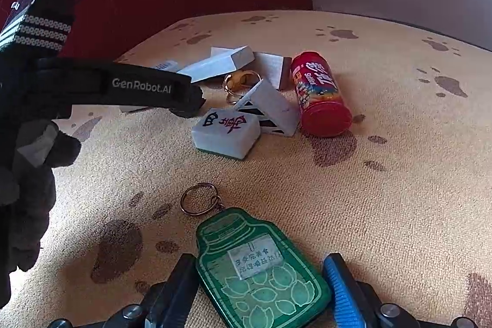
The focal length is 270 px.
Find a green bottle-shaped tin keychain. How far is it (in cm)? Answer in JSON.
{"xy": [264, 290], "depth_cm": 10.1}
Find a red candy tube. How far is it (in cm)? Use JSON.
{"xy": [325, 117], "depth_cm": 16.6}
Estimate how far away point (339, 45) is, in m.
0.287
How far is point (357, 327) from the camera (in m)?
0.074
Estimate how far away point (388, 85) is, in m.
0.221
